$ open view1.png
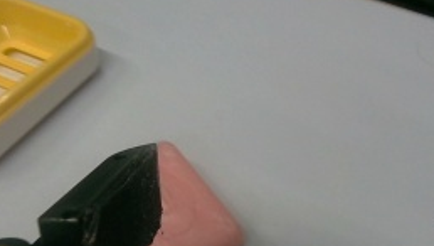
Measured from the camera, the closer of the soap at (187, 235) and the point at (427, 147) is the soap at (187, 235).
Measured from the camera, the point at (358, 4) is 382 millimeters away.
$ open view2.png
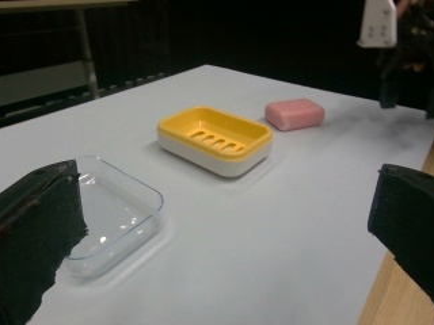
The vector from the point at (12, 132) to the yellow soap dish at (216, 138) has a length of 307 millimeters.
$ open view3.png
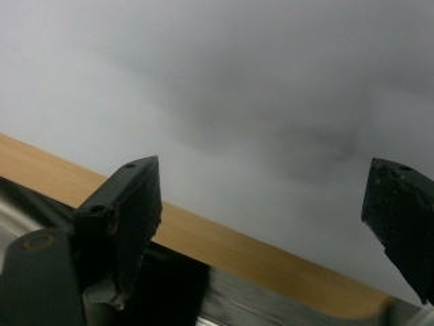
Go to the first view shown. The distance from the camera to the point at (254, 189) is 228 millimeters.
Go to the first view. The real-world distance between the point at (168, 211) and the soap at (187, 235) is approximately 16 millimeters.
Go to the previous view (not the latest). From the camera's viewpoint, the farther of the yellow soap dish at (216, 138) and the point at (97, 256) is the yellow soap dish at (216, 138).
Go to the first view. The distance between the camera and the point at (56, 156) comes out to 242 millimeters.
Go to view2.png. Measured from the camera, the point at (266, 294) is 215 millimeters away.
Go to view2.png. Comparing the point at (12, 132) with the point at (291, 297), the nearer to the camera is the point at (291, 297).
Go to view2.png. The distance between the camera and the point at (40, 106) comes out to 2010 millimeters.
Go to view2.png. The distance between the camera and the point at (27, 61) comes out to 1720 millimeters.
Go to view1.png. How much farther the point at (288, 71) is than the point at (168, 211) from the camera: 122 millimeters.
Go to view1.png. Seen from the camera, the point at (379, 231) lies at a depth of 209 millimeters.
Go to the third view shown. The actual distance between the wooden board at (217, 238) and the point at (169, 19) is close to 112 millimeters.
